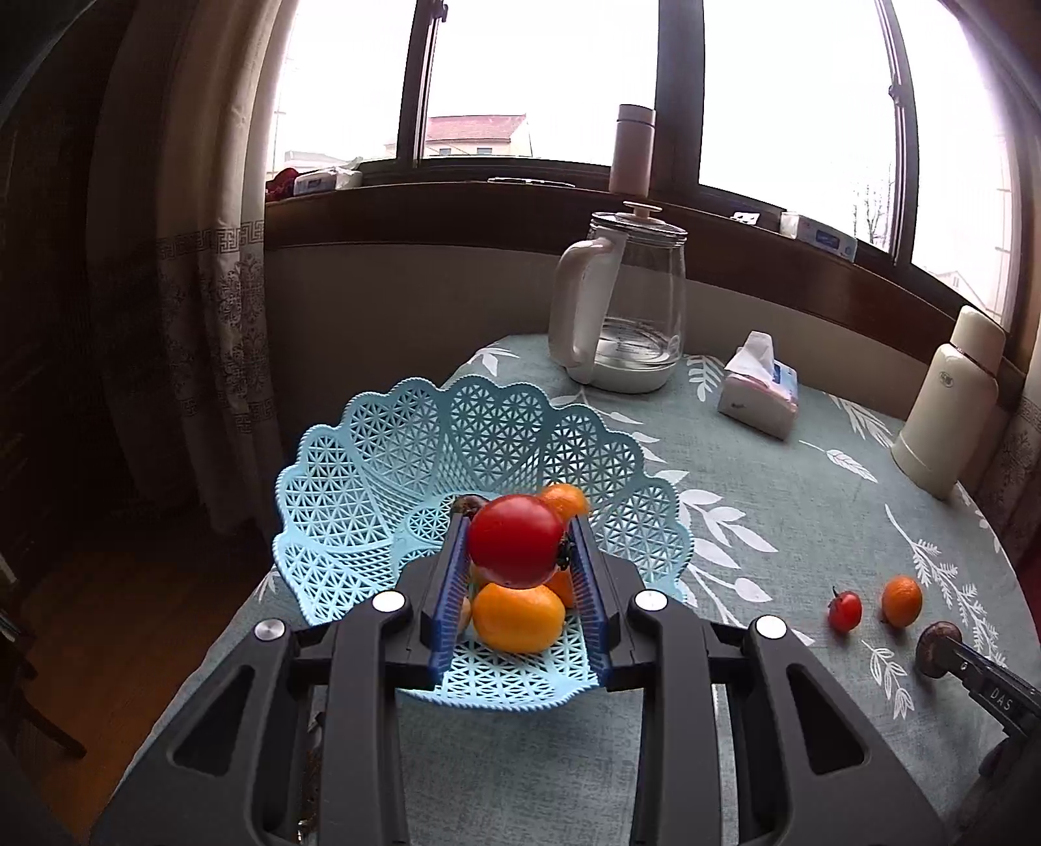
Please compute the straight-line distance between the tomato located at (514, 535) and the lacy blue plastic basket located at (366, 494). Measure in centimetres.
15.2 centimetres

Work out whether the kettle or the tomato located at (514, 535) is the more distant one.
the kettle

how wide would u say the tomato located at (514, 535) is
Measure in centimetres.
2.6 centimetres

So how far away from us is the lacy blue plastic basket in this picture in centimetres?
23.0 centimetres

